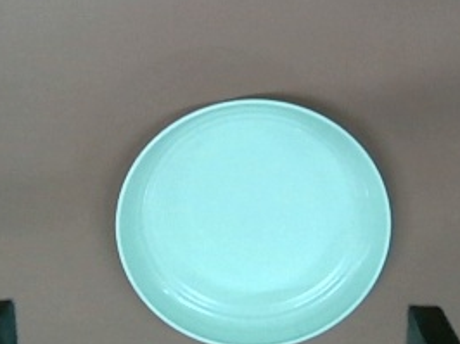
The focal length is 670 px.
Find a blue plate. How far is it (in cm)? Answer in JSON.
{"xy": [255, 216], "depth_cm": 50.5}
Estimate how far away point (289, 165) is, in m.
0.494
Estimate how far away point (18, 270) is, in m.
0.517
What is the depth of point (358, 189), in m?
0.493
